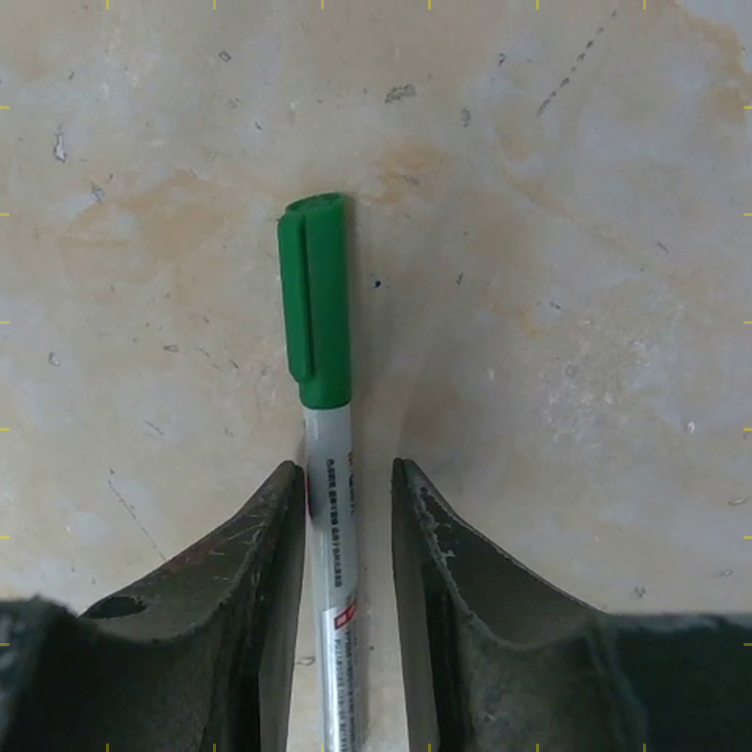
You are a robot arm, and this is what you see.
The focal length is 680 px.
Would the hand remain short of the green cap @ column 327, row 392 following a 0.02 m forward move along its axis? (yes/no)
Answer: No
